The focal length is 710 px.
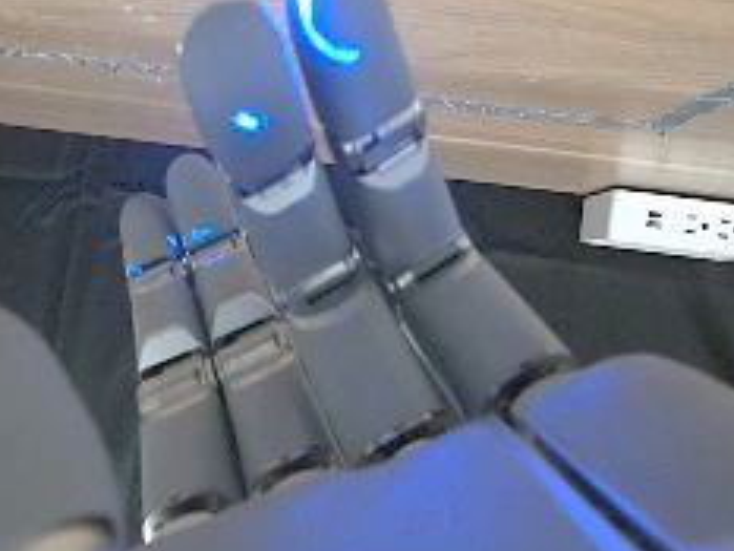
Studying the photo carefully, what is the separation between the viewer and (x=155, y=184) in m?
0.704

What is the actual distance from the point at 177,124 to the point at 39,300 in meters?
0.245

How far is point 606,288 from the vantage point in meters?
0.740

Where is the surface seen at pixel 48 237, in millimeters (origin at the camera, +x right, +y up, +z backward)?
(-332, 36, -696)

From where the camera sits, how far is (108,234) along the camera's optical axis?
0.701 metres

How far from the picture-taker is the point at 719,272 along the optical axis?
739mm

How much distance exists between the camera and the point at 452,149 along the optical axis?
1.944 ft

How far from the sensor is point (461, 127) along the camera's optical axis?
52.0 centimetres

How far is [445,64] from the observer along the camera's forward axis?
15.53 inches

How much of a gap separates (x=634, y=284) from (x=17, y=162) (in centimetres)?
63.6

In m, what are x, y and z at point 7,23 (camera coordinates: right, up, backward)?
(-0.208, 0.133, -0.388)

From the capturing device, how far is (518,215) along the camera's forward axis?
0.736 metres

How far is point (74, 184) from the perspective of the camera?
69.8 centimetres

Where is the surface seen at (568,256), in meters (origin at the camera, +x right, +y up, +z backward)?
(0.195, 0.016, -0.739)

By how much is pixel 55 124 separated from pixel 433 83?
0.412m
